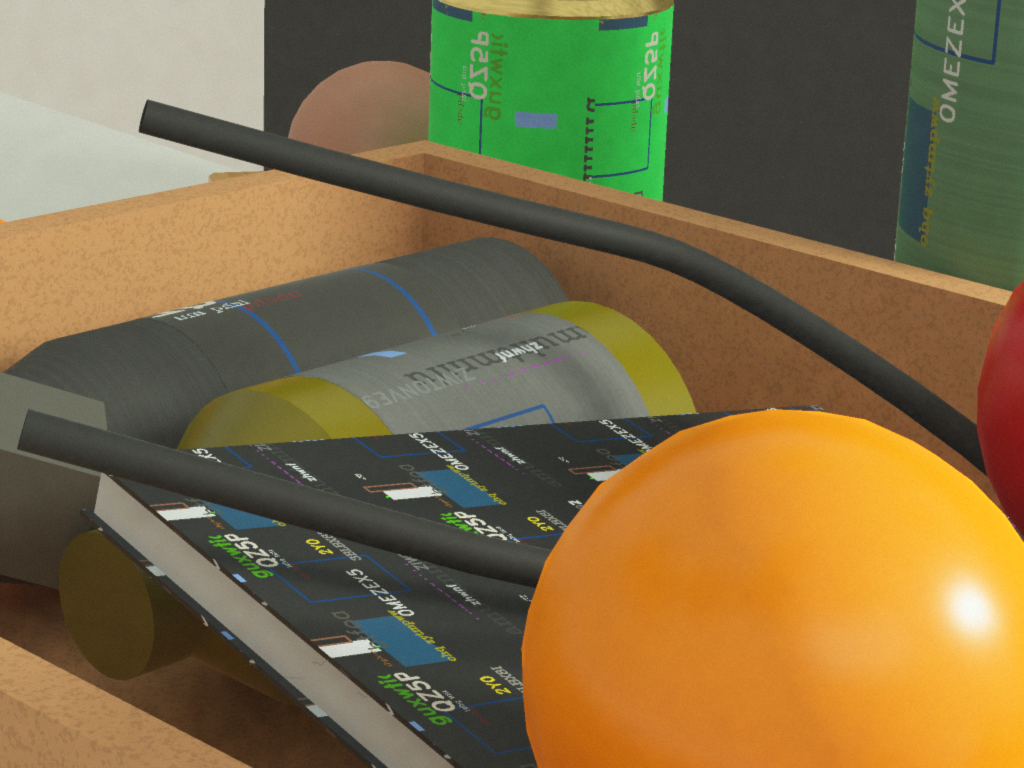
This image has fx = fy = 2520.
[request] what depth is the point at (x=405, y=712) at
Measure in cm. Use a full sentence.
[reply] Looking through the camera, the point at (x=405, y=712) is about 38.9 centimetres away.
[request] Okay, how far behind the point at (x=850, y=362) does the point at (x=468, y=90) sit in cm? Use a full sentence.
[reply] Seen from the camera, the point at (x=468, y=90) lies further off than the point at (x=850, y=362) by about 23.3 centimetres.
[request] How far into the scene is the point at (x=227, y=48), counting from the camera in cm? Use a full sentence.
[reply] The distance between the camera and the point at (x=227, y=48) comes out to 185.7 centimetres.
